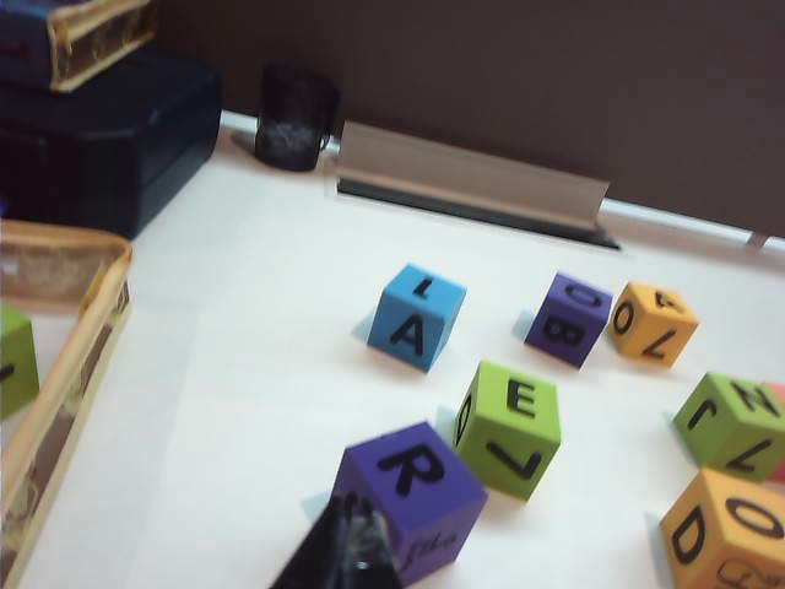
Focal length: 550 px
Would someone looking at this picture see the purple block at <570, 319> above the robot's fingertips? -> Yes.
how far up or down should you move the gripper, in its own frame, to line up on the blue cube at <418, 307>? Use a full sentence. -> In the gripper frame, the vertical correction needed to align with the blue cube at <418, 307> is 4.5 inches down.
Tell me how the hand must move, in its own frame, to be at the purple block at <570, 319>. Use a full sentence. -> The fingertips will meet the purple block at <570, 319> after a gripper-frame move of 5.6 inches to the right, 6.1 inches down and 12.6 inches forward.
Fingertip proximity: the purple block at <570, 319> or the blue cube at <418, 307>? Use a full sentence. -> Between the purple block at <570, 319> and the blue cube at <418, 307>, the closer to the fingers is the blue cube.
